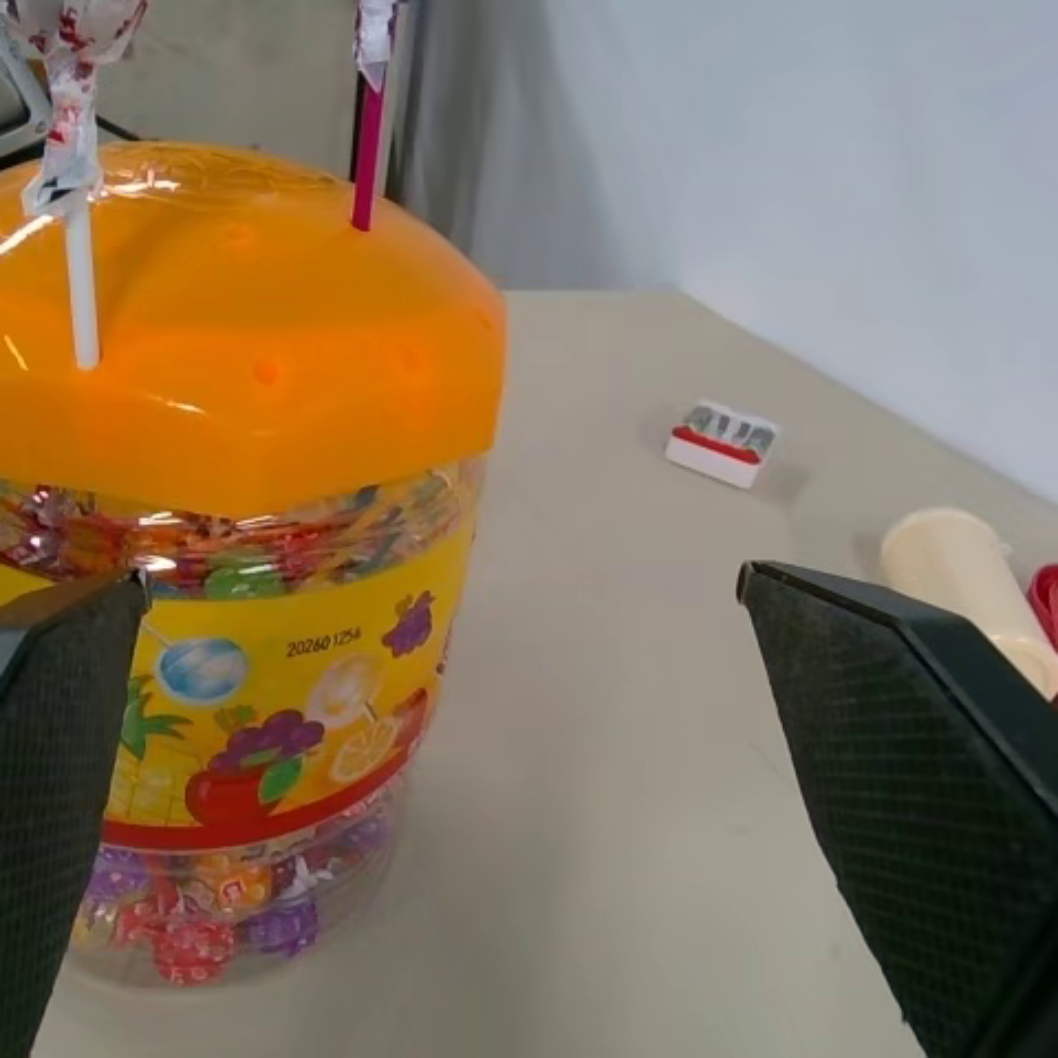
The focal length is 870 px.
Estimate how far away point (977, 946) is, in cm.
6.3
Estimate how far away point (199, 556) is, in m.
0.161
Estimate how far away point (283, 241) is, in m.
0.165
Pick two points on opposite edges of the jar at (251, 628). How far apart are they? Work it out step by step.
Actual span ≈ 21.2 cm
Edge pixels: (138, 146), (321, 922)
Apparent span = √((321 - 138)² + (922 - 146)²) = 797 px
